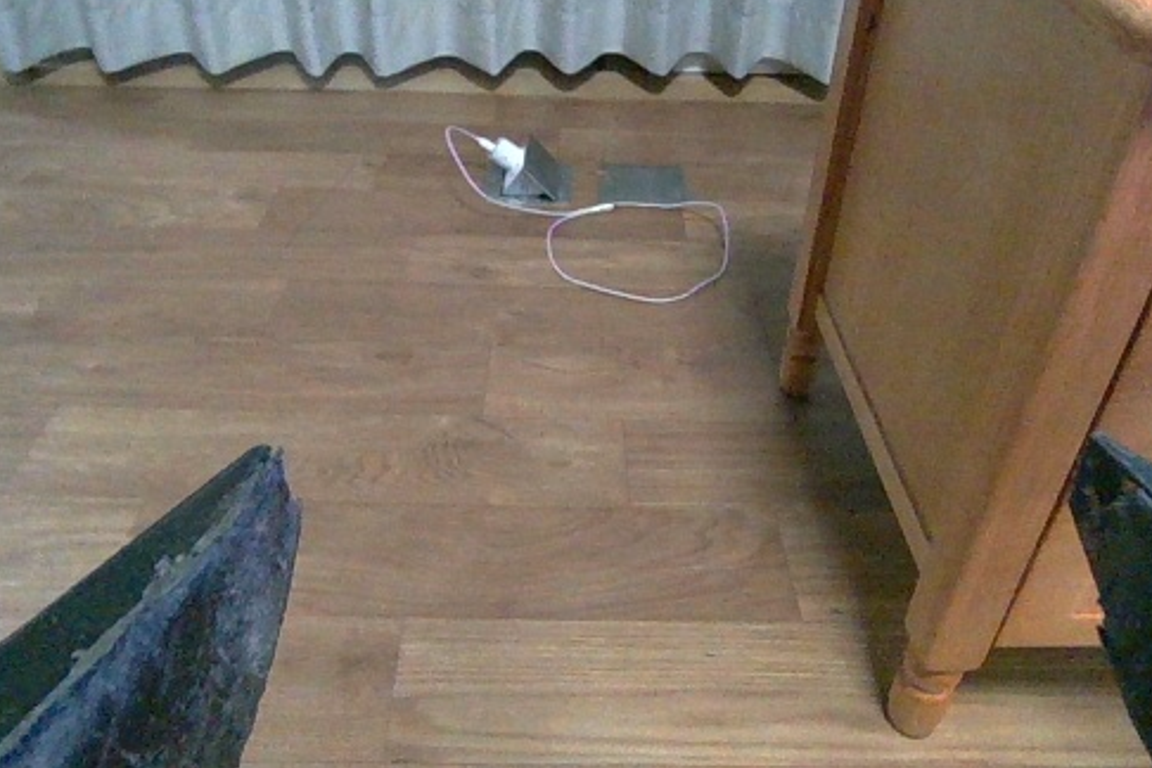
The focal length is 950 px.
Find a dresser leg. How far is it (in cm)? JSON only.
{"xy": [920, 693], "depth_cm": 61.8}
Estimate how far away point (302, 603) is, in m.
0.736
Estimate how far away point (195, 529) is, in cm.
8.2
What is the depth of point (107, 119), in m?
1.459
